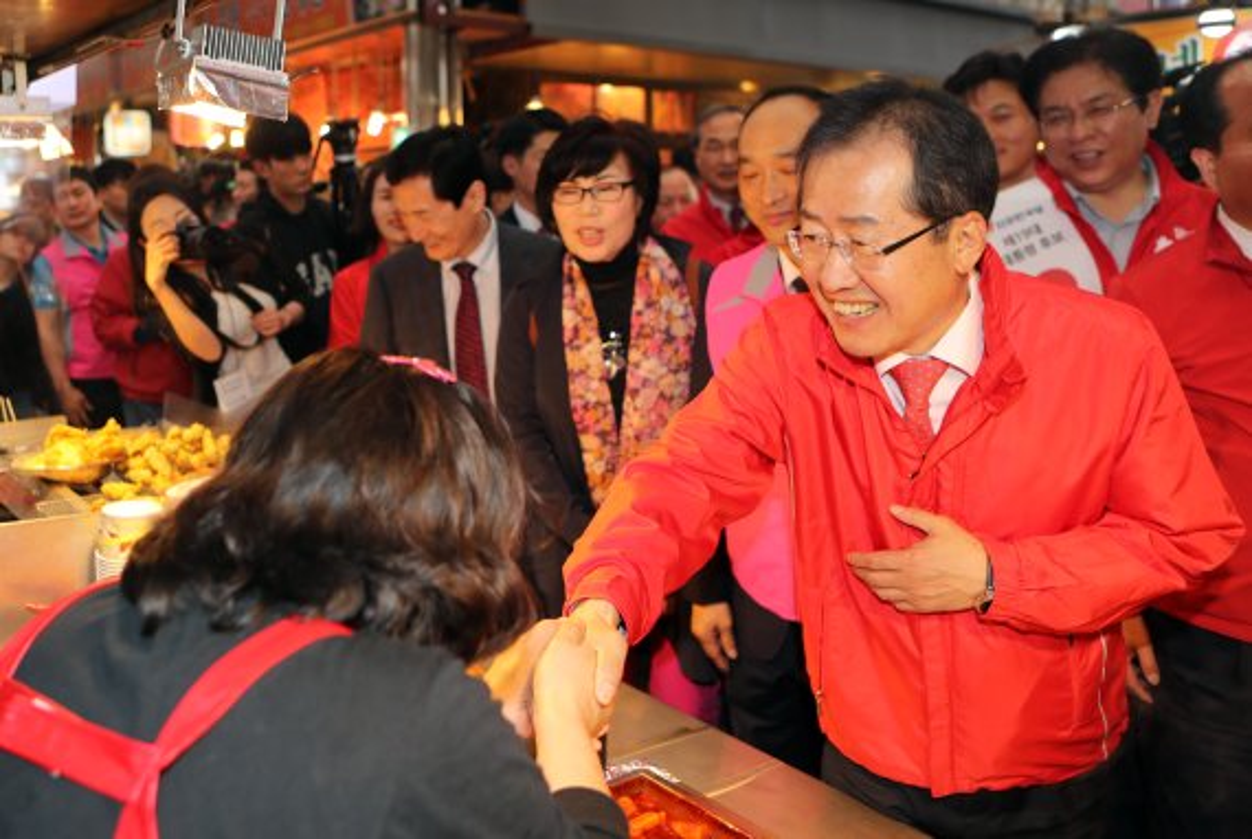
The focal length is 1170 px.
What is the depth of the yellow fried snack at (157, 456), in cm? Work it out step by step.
Edges: (100, 492), (229, 437)
Actual span ≈ 33.8 cm
Span in the image = √((229 − 100)² + (492 − 437)²) = 140 px
Distance from the camera = focal length × actual span ÷ span in the image = 1170 × 33.8 ÷ 140 = 282.5 cm
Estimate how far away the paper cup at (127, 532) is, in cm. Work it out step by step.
Edges: (155, 497), (95, 580)
Actual span ≈ 18.6 cm
Span in the image = √((155 − 95)² + (580 − 497)²) = 102 px
Distance from the camera = focal length × actual span ÷ span in the image = 1170 × 18.6 ÷ 102 = 213.4 cm
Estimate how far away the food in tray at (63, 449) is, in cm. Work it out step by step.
Edges: (18, 457), (124, 452)
Actual span ≈ 25.9 cm
Span in the image = √((124 − 18)² + (457 − 452)²) = 106 px
Distance from the camera = focal length × actual span ÷ span in the image = 1170 × 25.9 ÷ 106 = 285.9 cm
